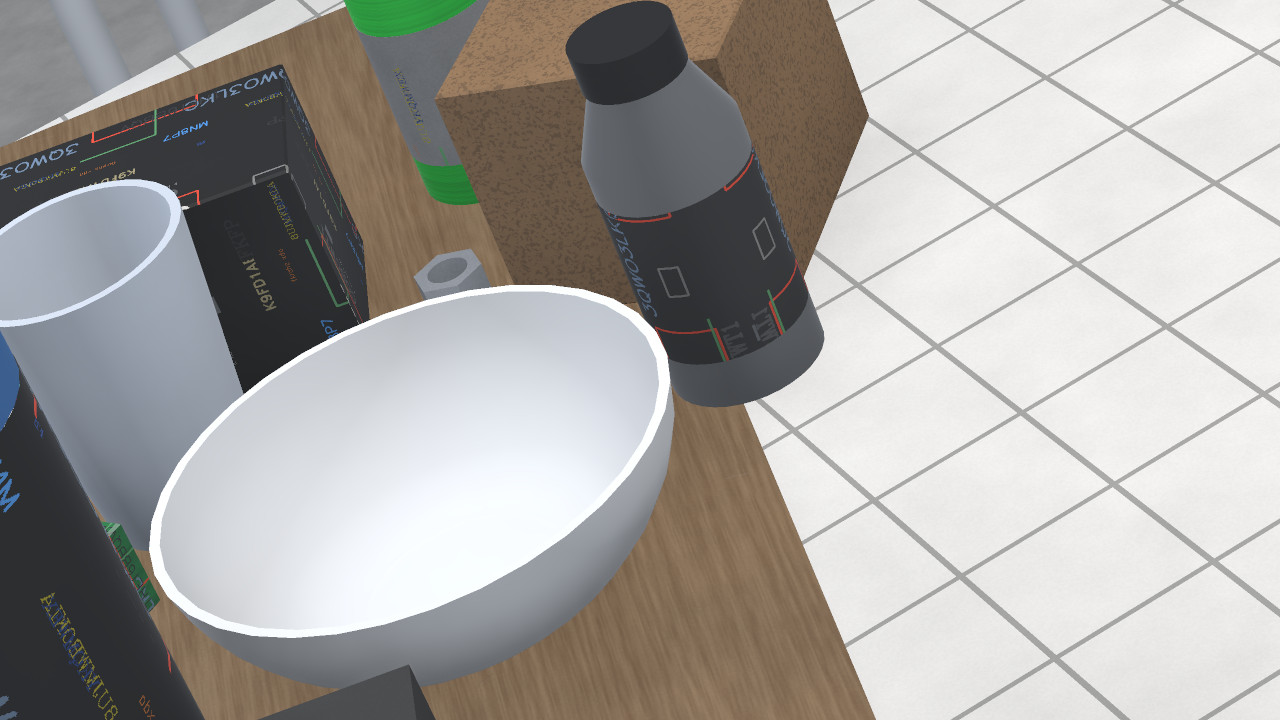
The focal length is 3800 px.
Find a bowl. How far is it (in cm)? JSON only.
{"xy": [422, 487], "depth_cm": 104.5}
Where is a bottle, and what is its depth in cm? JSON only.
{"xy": [690, 211], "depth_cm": 100.8}
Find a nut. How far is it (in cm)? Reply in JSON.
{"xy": [451, 275], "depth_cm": 114.3}
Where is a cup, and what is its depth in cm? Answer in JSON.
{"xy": [119, 343], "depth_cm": 103.4}
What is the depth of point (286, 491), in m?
1.038
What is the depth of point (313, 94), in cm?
128.2
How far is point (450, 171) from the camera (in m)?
1.178
